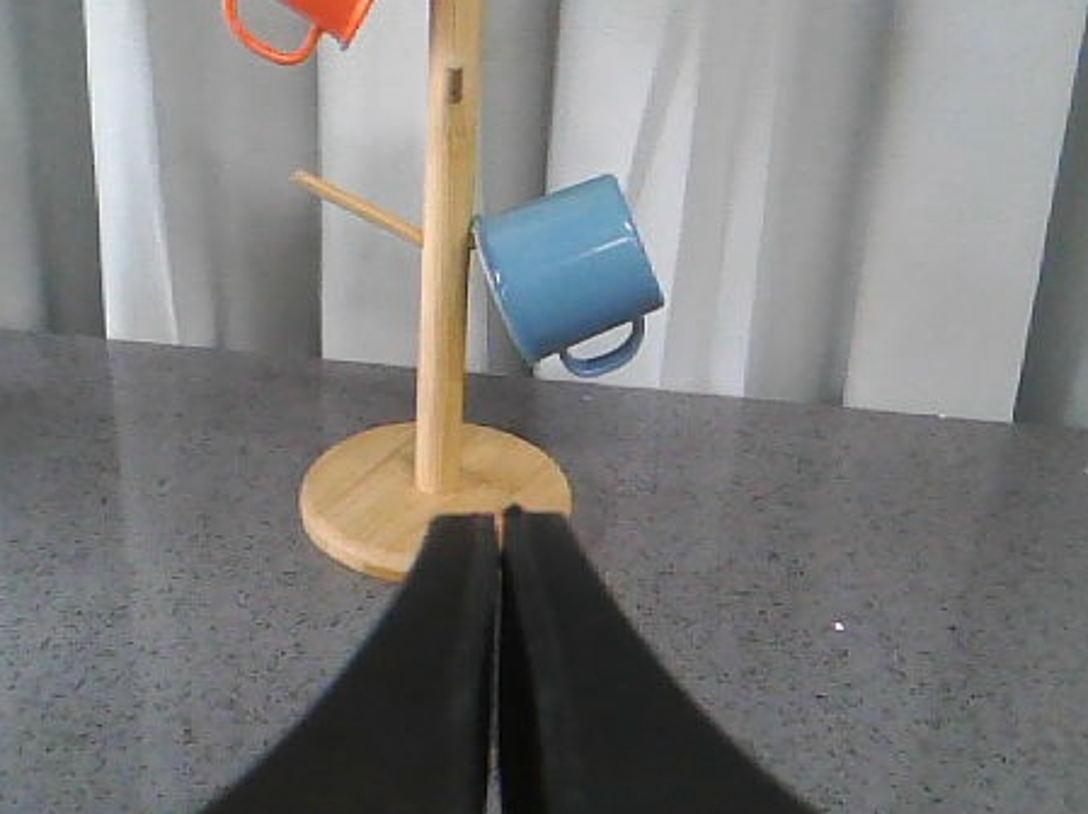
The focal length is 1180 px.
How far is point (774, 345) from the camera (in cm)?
70.2
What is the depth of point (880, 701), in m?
0.470
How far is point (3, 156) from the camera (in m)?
0.725
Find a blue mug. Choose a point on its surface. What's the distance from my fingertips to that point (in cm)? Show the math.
Where the fingertips would meet: at (517, 636), depth ≈ 11.7 cm
Blue mug: at (563, 260), depth ≈ 50.4 cm
Ahead = object depth - fingertip depth = 50.4 - 11.7 = 38.7 cm
Right of the fingertips ≈ 2.2 cm
Down from the fingertips ≈ -5.5 cm
Distance = sqrt(ahead^2 + right^2 + down^2) = sqrt(38.7^2 + 2.2^2 + (-5.5)^2) = 39.2 cm
